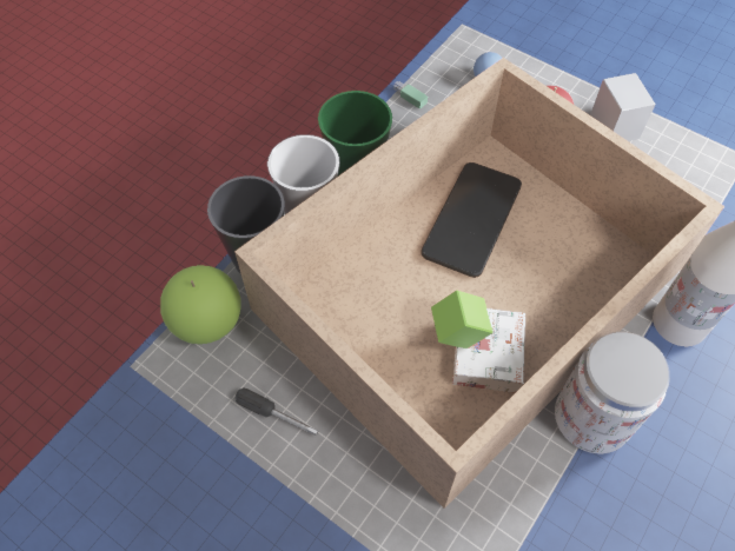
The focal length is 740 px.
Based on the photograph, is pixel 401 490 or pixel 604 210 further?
pixel 604 210

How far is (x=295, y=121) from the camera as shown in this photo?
178.8 cm

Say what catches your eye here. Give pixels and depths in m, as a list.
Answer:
- cup (302, 167): 0.862 m
- cube (461, 319): 0.734 m
- screwdriver (267, 409): 0.757 m
- plug (411, 94): 0.988 m

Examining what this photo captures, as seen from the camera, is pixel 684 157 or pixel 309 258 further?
pixel 684 157

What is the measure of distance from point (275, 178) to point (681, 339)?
0.470m

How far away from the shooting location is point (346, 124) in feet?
2.967

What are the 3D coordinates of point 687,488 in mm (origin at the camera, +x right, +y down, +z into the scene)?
(313, 208, 733)

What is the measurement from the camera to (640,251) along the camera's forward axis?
87.2cm

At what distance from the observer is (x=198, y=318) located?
0.756 meters

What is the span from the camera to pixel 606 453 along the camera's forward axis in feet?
2.464

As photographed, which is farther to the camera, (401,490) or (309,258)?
(309,258)

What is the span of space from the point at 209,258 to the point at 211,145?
318 millimetres

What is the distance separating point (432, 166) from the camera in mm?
901

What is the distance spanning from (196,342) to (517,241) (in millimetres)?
387

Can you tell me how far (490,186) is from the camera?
911 mm

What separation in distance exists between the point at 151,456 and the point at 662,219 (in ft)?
1.969

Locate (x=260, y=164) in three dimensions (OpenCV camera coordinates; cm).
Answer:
(-24.8, -25.9, 172.0)

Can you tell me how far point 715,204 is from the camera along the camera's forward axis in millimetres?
762
